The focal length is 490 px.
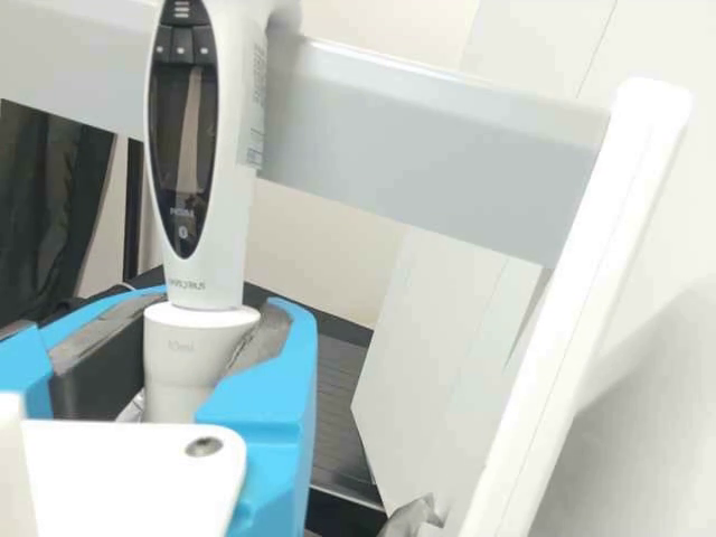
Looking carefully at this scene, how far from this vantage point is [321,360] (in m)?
0.65

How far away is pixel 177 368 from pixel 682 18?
0.24m

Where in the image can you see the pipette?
(199, 253)

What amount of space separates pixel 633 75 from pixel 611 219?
12.1cm

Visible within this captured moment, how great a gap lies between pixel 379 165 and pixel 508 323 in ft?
0.53

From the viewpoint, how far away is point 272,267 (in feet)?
3.58

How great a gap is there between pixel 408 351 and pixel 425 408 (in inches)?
2.19

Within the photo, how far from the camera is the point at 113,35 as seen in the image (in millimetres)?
178

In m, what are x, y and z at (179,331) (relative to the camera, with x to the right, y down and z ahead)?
(-0.041, 0.014, 0.111)

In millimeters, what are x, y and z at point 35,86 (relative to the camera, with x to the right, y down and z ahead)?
(-128, -71, 193)

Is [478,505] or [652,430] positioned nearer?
[478,505]

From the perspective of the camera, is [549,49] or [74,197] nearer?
[549,49]

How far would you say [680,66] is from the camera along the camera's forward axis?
0.21 metres

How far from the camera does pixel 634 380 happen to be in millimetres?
214

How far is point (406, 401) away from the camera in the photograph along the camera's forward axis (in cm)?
40.0

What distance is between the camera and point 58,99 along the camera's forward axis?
19.1cm

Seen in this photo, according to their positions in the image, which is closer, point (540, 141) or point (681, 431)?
point (540, 141)

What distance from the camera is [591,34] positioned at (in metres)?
0.26
